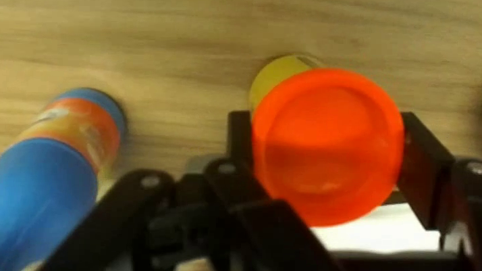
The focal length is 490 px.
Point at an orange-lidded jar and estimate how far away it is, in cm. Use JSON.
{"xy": [326, 150], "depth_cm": 15.7}
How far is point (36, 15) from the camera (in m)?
0.20
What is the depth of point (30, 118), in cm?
20.9
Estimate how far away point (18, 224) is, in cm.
12.8
